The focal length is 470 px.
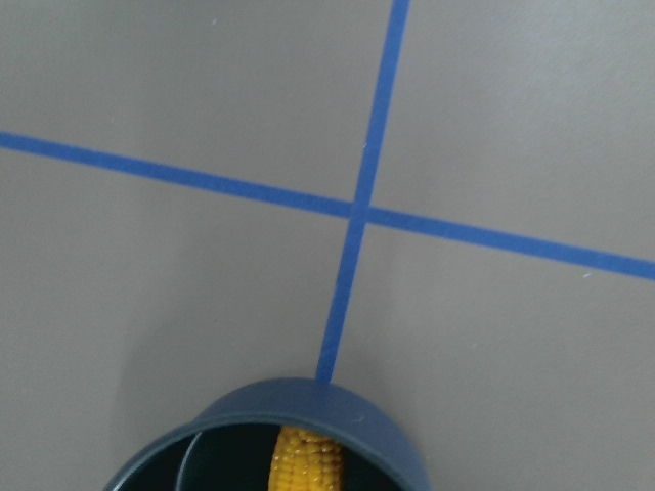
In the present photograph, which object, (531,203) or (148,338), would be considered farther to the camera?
(148,338)

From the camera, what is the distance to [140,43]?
0.966ft

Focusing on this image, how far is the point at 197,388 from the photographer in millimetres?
289

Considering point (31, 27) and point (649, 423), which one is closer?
point (649, 423)

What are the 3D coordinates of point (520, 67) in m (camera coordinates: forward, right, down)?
(0.271, 0.111, -0.102)

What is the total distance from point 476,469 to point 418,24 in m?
0.262

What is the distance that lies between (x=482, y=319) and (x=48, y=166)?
0.932ft

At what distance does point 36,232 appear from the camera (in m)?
0.300

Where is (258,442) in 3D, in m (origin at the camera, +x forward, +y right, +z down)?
(0.277, -0.041, 0.116)

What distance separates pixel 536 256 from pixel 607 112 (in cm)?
9.0

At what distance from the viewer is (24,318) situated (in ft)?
0.986

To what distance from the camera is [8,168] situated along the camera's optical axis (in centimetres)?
30.3

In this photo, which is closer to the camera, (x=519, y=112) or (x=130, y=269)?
(x=519, y=112)

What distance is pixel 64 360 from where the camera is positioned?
0.298m

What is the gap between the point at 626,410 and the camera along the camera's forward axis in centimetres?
26.4

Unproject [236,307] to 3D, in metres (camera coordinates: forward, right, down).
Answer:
(0.287, -0.055, 0.039)

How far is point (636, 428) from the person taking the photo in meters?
0.263

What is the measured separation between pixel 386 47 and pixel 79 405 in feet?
0.952

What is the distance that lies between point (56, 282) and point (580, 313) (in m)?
0.317

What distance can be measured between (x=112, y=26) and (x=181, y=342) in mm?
203

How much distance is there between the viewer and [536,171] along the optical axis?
0.270 meters
